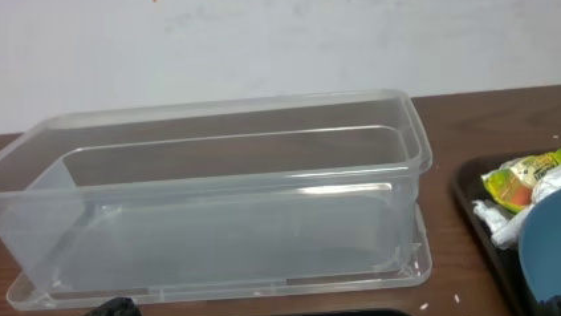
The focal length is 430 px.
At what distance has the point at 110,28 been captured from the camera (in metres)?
0.58

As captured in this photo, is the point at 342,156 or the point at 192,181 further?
the point at 342,156

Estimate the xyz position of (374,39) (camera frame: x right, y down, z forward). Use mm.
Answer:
(126, -158, 566)

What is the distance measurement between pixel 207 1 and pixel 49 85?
25.1cm

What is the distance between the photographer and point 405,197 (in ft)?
0.90

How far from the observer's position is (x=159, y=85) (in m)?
0.62

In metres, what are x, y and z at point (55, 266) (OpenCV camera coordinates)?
(-0.166, 0.081, 0.341)

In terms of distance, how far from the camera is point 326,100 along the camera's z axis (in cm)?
37.2

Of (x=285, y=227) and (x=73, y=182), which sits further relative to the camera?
(x=73, y=182)

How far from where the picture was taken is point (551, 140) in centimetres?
44.9

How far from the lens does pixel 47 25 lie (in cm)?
59.0

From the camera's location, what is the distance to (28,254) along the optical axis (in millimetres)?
334

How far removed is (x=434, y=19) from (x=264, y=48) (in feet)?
0.74

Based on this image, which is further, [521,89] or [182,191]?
[521,89]

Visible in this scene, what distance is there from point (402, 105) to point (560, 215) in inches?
5.59

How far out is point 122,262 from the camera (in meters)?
0.33

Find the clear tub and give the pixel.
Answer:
[215, 194]

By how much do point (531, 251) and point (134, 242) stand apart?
10.73 inches
